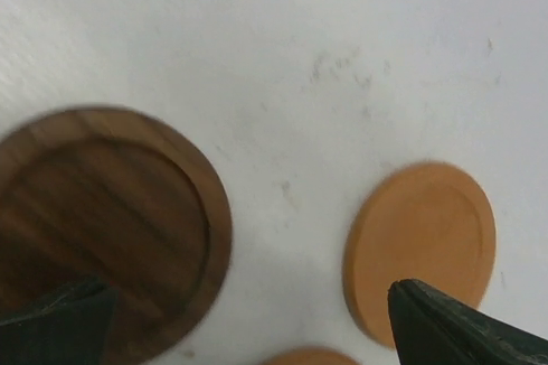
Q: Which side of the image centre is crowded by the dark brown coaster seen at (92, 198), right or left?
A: left
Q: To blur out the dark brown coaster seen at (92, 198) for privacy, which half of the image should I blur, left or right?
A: left
